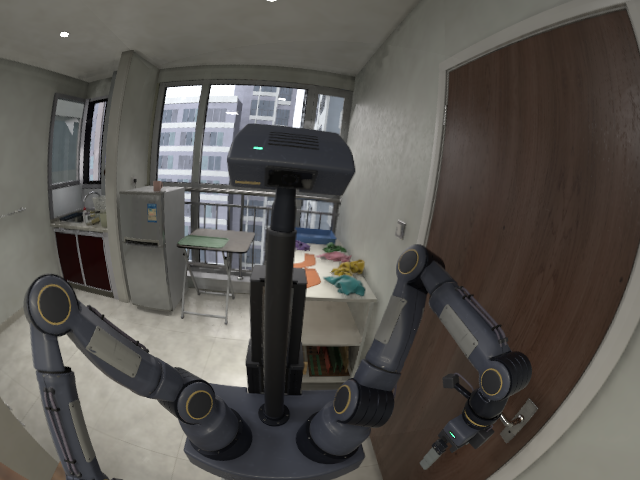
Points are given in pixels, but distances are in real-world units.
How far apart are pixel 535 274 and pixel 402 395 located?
0.85m

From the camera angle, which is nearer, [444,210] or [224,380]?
[444,210]

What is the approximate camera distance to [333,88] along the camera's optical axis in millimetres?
2425

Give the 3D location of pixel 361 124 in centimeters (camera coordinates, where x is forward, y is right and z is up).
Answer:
(208.8, 37.1, 103.3)

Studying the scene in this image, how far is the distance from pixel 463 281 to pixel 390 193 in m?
0.79

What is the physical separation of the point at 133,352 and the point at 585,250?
883 millimetres

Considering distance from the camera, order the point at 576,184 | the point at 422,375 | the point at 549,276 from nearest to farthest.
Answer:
the point at 576,184
the point at 549,276
the point at 422,375

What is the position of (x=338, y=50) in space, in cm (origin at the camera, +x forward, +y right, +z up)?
(178.7, 16.2, 165.9)

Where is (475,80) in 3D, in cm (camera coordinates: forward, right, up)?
(64.4, 54.2, 55.6)

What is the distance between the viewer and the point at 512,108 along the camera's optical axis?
50.5cm

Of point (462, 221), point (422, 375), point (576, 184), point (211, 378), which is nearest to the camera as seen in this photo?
point (576, 184)

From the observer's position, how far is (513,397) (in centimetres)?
42.4

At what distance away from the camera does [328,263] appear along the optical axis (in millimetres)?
1912

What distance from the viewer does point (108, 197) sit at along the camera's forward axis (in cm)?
181.8

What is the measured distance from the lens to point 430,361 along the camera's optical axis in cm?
84.2

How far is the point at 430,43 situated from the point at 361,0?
1.870 ft

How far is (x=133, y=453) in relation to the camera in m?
0.78

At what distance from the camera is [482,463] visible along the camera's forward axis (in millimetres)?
421

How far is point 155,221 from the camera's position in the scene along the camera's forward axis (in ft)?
6.14

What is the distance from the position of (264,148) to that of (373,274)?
1.37 m

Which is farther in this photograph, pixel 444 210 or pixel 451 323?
pixel 444 210

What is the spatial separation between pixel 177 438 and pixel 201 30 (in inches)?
113.23

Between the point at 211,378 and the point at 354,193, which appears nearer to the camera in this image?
the point at 211,378
